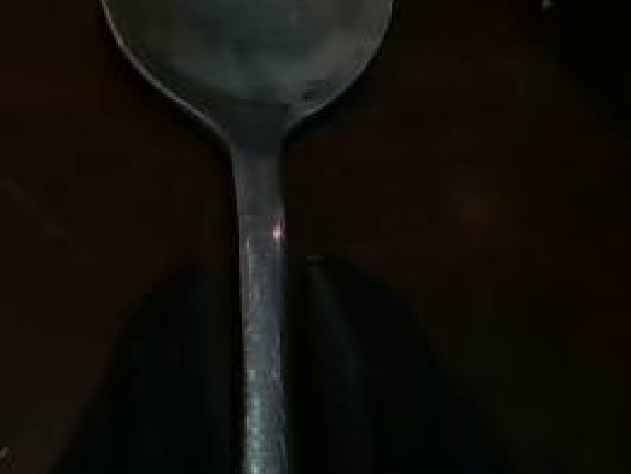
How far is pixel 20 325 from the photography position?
0.110 meters

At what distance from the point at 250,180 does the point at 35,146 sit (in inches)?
1.18

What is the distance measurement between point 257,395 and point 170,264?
2.2 centimetres

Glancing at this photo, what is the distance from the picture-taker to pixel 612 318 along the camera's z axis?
12.5cm

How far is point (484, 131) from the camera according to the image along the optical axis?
12.6cm

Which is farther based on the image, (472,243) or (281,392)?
(472,243)

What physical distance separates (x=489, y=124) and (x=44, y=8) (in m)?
0.059

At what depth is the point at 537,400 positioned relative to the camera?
0.393 ft

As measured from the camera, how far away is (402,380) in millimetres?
83

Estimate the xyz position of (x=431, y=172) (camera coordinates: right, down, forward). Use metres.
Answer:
(0.013, -0.008, 0.121)

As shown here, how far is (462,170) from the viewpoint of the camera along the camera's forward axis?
123mm

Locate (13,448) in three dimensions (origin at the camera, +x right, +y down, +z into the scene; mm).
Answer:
(-32, 23, 104)

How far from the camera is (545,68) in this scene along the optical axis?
132 millimetres

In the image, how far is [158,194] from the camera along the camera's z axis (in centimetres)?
11.0

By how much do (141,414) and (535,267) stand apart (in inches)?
2.29

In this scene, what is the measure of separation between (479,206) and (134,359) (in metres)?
0.053

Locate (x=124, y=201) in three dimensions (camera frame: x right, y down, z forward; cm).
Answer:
(-2.2, -0.4, 11.2)

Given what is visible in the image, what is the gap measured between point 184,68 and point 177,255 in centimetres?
2.1

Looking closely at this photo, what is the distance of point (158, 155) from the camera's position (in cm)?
11.1
